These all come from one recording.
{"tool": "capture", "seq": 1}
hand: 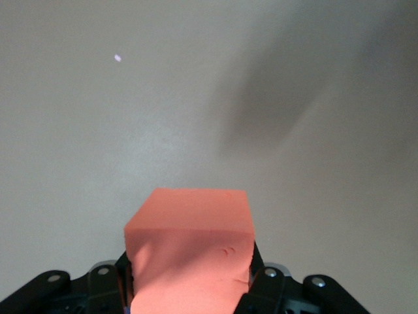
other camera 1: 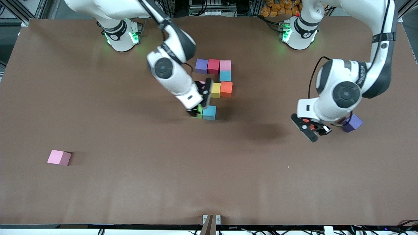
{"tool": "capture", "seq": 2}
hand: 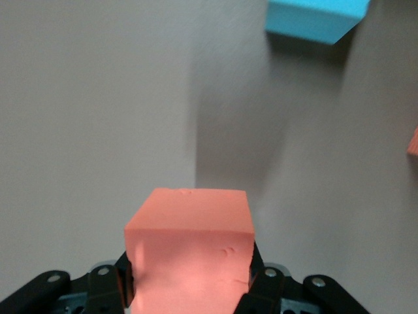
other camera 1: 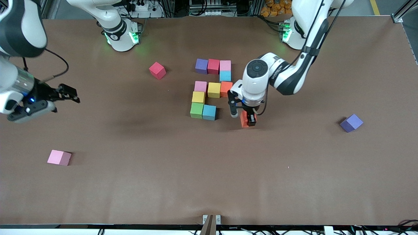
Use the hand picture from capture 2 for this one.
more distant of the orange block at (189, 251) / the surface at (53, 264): surface at (53, 264)
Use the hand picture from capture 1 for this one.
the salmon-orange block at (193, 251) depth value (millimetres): 119
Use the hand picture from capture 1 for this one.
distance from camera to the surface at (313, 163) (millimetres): 334
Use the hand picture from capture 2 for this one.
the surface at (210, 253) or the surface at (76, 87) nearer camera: surface at (210, 253)
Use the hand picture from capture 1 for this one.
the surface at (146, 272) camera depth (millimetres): 122
